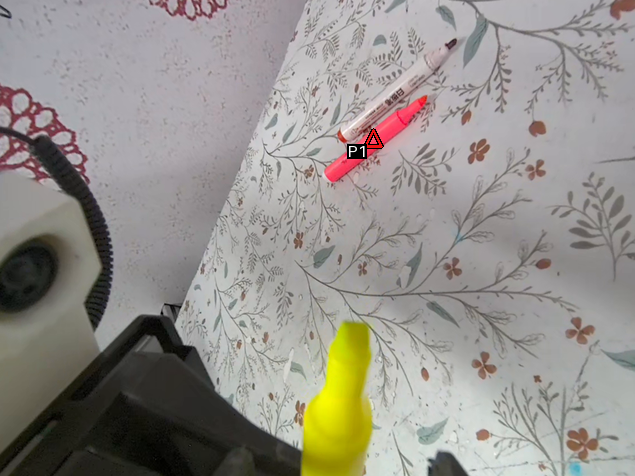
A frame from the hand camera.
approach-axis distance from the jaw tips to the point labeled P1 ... 283 millimetres
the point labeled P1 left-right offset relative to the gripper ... right 33 millimetres
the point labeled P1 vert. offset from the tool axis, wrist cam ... up 26 millimetres
